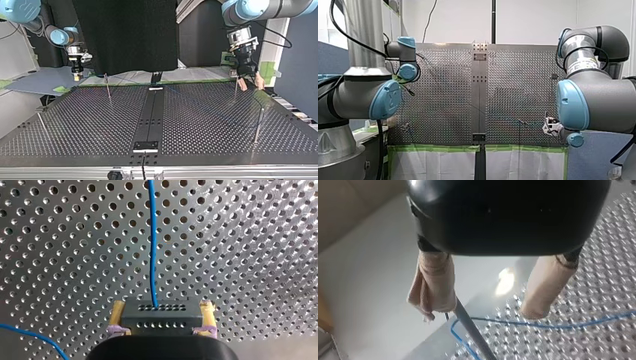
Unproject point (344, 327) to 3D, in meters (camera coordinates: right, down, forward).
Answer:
(-0.727, 0.313, 1.525)

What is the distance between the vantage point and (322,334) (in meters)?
1.442

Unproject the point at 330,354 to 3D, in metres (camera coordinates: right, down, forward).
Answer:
(-0.755, 0.437, 1.427)

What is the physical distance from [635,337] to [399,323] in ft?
4.108

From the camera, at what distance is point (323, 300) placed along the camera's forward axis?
168.8 centimetres

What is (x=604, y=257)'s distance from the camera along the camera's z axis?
1.378 feet

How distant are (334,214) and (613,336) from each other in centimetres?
226.6

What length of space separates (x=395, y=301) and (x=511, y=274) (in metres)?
1.202

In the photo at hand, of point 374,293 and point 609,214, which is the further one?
point 374,293

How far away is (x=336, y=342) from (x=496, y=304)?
4.389 ft

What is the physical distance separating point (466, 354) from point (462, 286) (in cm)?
102.0

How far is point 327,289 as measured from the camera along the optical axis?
1.822 m

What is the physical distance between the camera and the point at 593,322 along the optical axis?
0.355 meters

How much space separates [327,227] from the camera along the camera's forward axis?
84.93 inches

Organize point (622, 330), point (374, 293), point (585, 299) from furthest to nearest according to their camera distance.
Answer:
point (374, 293) > point (585, 299) > point (622, 330)

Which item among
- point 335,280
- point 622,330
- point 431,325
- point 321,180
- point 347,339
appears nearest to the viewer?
point 622,330

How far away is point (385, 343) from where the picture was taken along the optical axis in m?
1.362

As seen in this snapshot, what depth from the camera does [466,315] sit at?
28.6 cm

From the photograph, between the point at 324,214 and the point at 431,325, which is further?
the point at 324,214

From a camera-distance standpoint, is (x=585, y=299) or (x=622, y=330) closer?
(x=622, y=330)

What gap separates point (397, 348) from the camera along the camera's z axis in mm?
1319

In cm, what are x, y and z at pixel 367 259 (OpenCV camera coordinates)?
(-74.5, -6.8, 191.2)

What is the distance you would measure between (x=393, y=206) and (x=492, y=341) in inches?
84.35
